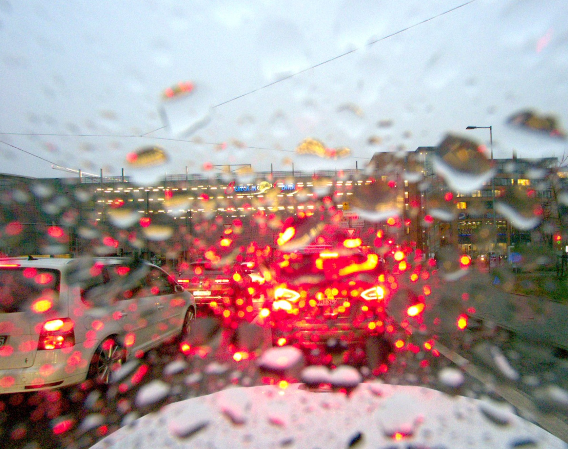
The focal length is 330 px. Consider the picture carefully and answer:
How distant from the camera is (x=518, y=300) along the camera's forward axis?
28.5 ft

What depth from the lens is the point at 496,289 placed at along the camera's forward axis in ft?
37.2

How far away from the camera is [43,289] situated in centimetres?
377

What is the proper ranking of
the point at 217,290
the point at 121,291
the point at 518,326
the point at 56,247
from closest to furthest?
the point at 56,247 < the point at 121,291 < the point at 518,326 < the point at 217,290

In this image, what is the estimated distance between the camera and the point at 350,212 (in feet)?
88.6

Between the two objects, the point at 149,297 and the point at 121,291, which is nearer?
the point at 121,291

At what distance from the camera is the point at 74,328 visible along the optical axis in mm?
3742

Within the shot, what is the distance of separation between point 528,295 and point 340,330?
834 cm

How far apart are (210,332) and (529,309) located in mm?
8786

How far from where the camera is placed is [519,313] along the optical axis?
7253mm

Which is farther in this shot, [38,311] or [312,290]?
[312,290]

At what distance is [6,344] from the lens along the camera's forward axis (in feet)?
11.6

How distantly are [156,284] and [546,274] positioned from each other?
19.9 m

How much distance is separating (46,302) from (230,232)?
76.0ft

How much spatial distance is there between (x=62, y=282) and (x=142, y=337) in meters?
1.55

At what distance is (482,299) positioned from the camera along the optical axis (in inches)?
377

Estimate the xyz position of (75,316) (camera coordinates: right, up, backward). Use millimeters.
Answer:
(-2234, -1000, -3767)

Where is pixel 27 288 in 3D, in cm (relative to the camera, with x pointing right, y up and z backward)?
(-273, -70, -384)

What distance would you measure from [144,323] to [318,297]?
101 inches

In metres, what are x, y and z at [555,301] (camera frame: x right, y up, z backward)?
(7.49, -2.05, -8.08)

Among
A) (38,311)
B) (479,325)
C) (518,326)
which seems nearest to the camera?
(38,311)

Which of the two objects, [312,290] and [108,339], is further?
[312,290]

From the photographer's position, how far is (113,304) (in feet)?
14.3
